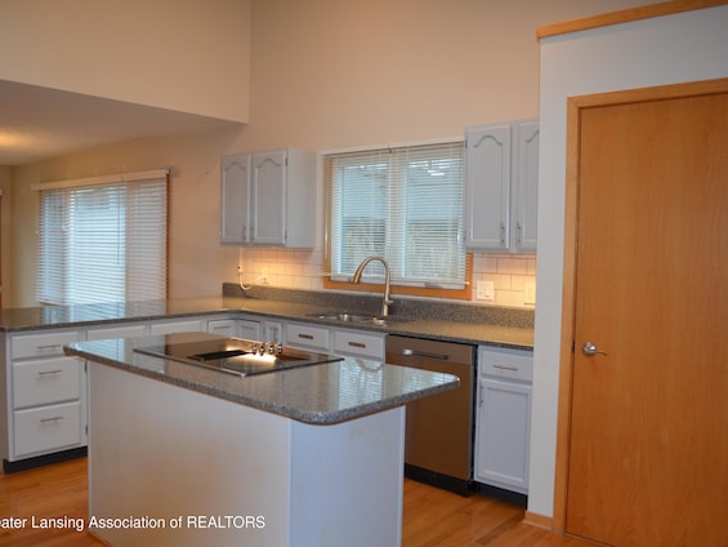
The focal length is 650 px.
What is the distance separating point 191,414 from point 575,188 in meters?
2.02

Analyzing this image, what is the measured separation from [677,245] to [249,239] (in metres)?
3.23

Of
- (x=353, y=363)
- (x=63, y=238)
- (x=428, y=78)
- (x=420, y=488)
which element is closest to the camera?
(x=353, y=363)

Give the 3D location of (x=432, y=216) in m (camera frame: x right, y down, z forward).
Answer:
(0.46, -0.39, 4.43)

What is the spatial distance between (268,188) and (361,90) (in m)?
1.02

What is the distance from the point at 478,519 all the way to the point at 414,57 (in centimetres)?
300

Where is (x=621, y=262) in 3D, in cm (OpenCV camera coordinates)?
(118, -5, 300)

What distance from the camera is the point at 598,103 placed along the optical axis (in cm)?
302

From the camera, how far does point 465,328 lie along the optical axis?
3.93 meters

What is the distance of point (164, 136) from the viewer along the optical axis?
6382mm

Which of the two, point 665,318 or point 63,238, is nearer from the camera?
point 665,318

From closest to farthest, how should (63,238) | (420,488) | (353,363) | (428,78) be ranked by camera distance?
(353,363)
(420,488)
(428,78)
(63,238)

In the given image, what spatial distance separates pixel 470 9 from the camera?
13.8 ft

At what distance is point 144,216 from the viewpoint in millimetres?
6719

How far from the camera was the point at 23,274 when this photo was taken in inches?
352

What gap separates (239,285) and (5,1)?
2764 millimetres

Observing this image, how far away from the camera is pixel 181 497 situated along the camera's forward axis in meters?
2.43

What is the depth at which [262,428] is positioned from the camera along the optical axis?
2.08 meters

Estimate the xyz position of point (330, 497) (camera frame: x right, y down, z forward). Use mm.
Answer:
(-111, 736, 2135)

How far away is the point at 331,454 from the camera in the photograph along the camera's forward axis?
213 centimetres

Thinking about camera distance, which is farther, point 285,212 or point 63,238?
point 63,238

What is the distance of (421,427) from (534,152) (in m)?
1.66

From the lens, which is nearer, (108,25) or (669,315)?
(669,315)
